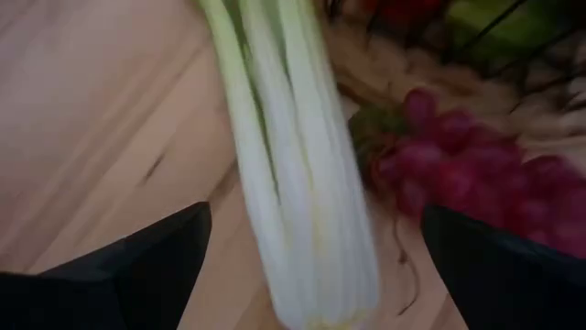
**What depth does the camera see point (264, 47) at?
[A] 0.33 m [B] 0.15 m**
[B] 0.15 m

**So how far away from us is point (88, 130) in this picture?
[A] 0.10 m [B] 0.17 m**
[B] 0.17 m

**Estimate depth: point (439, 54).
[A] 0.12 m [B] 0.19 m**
[B] 0.19 m

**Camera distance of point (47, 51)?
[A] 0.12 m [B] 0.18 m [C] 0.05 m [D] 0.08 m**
[B] 0.18 m

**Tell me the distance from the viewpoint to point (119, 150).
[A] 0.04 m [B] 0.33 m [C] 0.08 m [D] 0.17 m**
[D] 0.17 m

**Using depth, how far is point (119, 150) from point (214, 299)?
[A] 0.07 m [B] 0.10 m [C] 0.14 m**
[B] 0.10 m

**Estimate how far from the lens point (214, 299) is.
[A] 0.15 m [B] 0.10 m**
[A] 0.15 m

